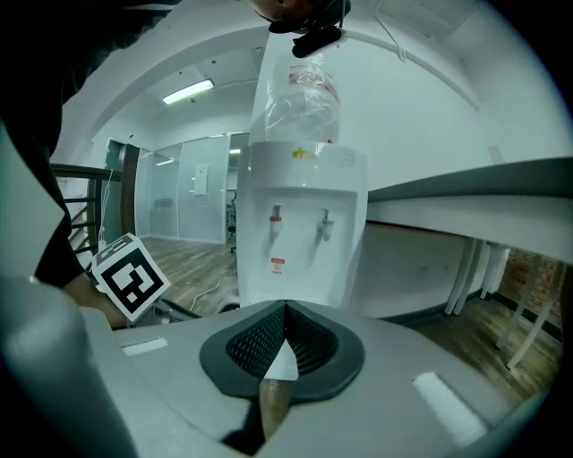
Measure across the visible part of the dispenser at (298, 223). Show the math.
Physical span ≈ 28.9 cm
Edge pixels: (236, 223), (363, 224)
Apparent span = √((363 − 236)² + (224 − 223)²) = 127 px
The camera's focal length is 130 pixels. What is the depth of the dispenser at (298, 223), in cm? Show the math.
Depth = focal length × physical span ÷ apparent span = 130 × 28.9 ÷ 127 = 29.6 cm
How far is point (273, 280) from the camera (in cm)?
33.9
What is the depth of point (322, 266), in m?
0.324
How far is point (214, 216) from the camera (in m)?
2.620
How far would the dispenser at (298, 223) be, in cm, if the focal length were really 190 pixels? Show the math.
Depth = focal length × physical span ÷ apparent span = 190 × 28.9 ÷ 127 = 43.2 cm
